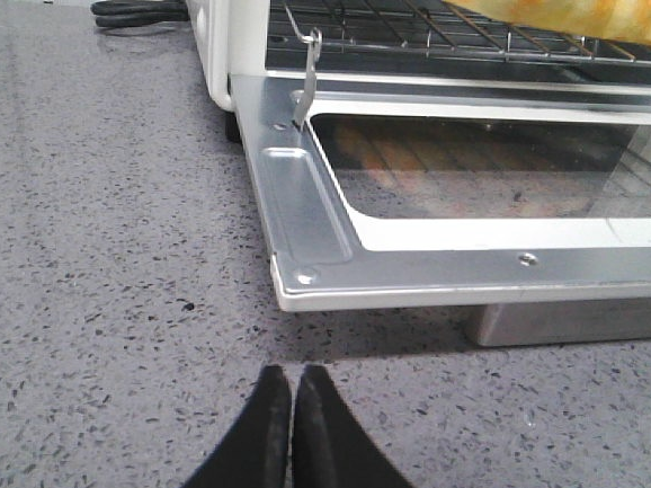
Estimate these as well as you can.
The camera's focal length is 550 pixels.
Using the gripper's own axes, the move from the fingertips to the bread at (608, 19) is 15.5 cm to the right, 8.0 cm up and 19.4 cm forward.
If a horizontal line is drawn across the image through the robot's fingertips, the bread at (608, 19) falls above it.
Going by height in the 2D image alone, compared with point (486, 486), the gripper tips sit higher.
